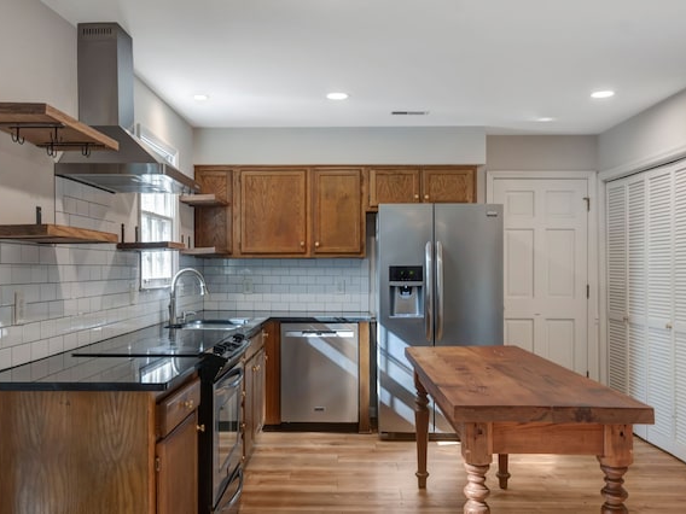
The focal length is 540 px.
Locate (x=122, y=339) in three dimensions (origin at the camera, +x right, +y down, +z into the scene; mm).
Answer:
(-1183, 444, 2892)

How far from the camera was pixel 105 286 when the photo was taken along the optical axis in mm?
2878

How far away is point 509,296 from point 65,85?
3.94 m

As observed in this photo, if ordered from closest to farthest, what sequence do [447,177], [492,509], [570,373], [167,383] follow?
[167,383] → [570,373] → [492,509] → [447,177]

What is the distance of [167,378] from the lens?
187 centimetres

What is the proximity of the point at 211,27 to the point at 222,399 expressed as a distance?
1.81m

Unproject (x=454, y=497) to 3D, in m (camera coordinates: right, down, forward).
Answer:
(0.64, 1.39, 3.15)

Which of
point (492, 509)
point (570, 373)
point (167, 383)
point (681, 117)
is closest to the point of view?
point (167, 383)

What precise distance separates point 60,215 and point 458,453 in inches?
119

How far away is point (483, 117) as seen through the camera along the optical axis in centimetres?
437

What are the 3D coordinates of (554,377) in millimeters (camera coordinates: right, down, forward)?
(933, 530, 2422)

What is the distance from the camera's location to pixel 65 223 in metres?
2.51

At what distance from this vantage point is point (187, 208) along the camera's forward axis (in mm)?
4466

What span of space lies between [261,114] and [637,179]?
9.93 ft

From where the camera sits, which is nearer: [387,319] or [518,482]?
[518,482]

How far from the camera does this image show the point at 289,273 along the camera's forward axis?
16.1ft

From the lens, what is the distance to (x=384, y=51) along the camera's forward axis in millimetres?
2991

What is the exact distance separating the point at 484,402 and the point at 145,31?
235 cm

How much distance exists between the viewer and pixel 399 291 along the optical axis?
14.0 ft

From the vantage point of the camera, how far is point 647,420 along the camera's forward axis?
1881 millimetres

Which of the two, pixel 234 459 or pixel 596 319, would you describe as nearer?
pixel 234 459

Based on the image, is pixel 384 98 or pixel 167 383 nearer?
pixel 167 383

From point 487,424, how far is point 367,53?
2.05m
